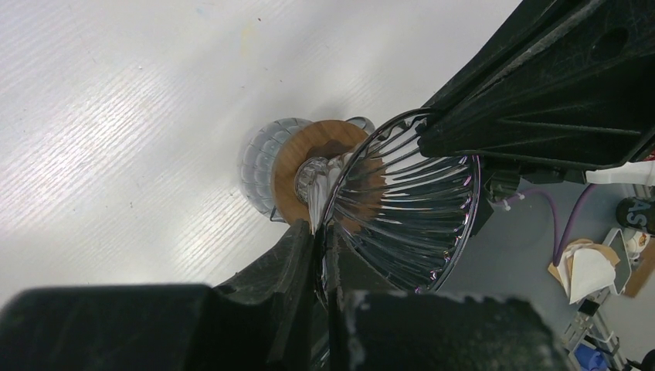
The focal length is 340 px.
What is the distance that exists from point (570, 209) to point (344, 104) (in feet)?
1.683

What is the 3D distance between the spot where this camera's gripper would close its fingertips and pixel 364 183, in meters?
0.047

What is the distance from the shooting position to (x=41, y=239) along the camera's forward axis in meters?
0.282

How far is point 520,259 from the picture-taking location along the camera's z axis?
580mm

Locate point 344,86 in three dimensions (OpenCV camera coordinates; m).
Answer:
(0.015, -0.118, 0.383)

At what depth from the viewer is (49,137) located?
273 mm

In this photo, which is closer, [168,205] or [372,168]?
[372,168]

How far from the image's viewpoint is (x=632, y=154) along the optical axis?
0.125m

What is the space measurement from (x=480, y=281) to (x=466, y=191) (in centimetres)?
41.9

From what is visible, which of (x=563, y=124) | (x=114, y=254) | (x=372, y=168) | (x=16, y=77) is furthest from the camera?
(x=114, y=254)

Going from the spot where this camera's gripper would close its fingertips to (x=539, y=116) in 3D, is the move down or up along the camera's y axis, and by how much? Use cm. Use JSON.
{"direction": "up", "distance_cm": 4.4}

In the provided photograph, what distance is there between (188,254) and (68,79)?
0.600 ft

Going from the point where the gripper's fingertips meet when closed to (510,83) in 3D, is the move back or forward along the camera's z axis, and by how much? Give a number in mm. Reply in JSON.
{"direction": "back", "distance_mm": 28}

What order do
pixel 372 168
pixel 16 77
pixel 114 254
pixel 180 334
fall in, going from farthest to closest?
pixel 114 254 → pixel 16 77 → pixel 372 168 → pixel 180 334

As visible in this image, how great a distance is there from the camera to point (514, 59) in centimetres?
12.2

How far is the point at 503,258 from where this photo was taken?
55.8 centimetres

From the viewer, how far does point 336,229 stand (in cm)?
12.8

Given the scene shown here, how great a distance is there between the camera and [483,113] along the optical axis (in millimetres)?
130

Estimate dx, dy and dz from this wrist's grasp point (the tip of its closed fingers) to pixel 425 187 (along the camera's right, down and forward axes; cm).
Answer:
(5.7, -1.8, 3.8)

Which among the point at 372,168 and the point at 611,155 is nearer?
the point at 611,155

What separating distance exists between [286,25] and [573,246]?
25.28 inches

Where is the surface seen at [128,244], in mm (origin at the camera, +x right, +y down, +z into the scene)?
(-190, 52, 311)

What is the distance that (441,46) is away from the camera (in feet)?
1.429

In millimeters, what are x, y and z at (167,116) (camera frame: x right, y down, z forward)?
(-152, -68, 310)

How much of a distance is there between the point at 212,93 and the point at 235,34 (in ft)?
0.205

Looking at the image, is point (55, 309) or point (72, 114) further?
point (72, 114)

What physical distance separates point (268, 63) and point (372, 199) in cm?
22.1
